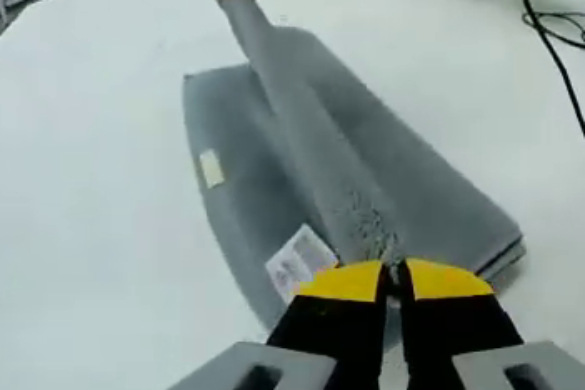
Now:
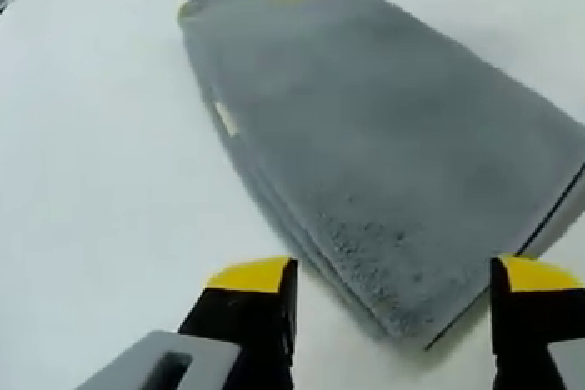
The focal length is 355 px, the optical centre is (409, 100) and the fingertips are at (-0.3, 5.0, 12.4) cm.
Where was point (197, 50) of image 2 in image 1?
[193, 110]
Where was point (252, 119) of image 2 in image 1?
[232, 181]
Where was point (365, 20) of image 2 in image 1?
[338, 98]
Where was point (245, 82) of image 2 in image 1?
[230, 148]
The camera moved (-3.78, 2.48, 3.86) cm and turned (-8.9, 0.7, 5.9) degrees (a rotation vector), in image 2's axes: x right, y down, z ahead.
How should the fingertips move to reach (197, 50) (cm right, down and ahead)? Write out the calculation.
Match in image 1: (193, 110)
Lens distortion: too large to triangulate
Depth ≈ 27.6 cm
Right of the camera ≈ -19.0 cm
Down from the camera ≈ -4.5 cm
From the fingertips = (right, down, depth) − fingertips = (-19.0, -4.5, 27.6) − (-0.3, 5.0, 12.4) = (-18.7, -9.5, 15.2) cm
Would closing now pinch that exact spot? no
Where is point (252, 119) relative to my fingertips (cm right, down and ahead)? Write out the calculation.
Match in image 1: (232, 181)
Lens distortion: too large to triangulate
Depth ≈ 21.6 cm
Right of the camera ≈ -10.2 cm
Down from the camera ≈ 1.2 cm
From the fingertips = (right, down, depth) − fingertips = (-10.2, 1.2, 21.6) − (-0.3, 5.0, 12.4) = (-9.9, -3.8, 9.2) cm
Would closing now pinch that exact spot? no
